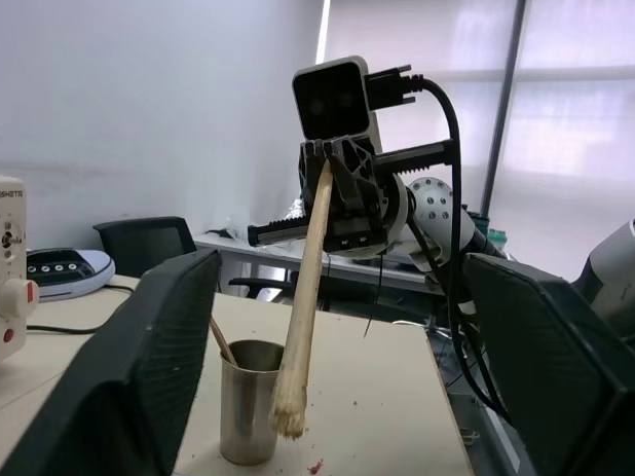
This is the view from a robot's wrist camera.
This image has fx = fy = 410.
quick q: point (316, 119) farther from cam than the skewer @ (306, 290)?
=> yes
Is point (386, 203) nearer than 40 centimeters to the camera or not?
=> yes
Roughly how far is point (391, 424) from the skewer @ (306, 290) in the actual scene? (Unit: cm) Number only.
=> 36.8
